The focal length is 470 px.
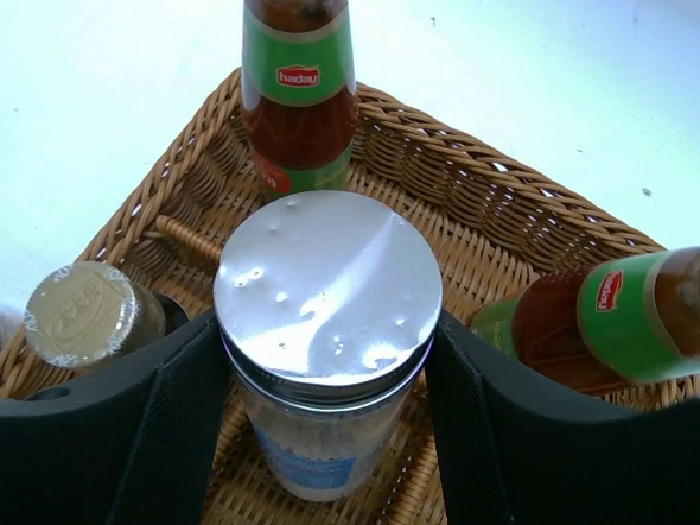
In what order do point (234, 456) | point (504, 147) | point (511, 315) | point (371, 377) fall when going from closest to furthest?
point (371, 377)
point (511, 315)
point (234, 456)
point (504, 147)

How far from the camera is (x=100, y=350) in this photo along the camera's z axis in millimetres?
115

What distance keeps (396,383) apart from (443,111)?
10.73 inches

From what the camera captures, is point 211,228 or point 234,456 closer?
point 234,456

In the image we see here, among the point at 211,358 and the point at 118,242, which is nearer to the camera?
the point at 211,358

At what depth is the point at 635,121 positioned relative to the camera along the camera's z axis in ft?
1.146

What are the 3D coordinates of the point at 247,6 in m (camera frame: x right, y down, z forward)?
(-0.032, -0.079, 0.143)

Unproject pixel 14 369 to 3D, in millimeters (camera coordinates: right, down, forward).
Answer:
(-149, 48, 204)

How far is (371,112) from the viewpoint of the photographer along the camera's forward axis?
26.1 centimetres

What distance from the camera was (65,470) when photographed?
6.0 centimetres

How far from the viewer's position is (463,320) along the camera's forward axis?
28.4 cm

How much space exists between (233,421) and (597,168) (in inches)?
11.72

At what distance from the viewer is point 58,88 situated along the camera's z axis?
31.5 cm

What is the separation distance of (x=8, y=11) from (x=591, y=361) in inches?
16.85

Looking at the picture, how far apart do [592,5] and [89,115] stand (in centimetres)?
40.2

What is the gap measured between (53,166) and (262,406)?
26.7cm

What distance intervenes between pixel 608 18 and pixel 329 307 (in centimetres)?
40.7

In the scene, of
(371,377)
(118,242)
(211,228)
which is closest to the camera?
(371,377)

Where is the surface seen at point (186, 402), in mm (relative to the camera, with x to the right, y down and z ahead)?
(-36, 31, 103)

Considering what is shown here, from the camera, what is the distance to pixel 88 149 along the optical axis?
303 millimetres

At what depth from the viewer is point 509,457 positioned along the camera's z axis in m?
0.069

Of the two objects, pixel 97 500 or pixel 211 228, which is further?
pixel 211 228

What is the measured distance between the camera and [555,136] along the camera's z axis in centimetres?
33.9
